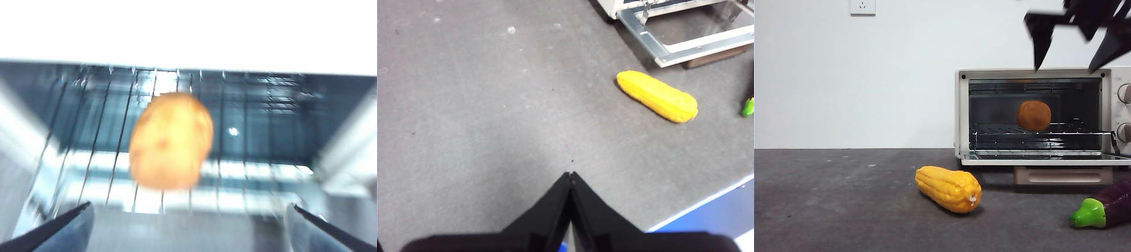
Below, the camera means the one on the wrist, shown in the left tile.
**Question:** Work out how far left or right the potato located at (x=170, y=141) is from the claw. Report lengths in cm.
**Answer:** left 1.7 cm

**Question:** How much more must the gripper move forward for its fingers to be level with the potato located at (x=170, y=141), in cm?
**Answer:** 9.0 cm

